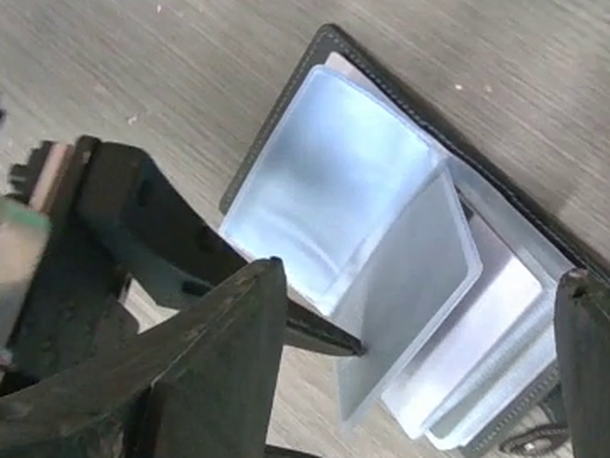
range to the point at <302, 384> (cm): 35.0
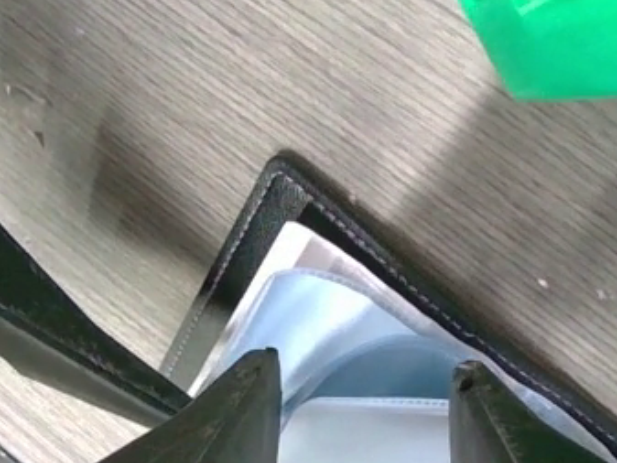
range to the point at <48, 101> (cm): 21.3
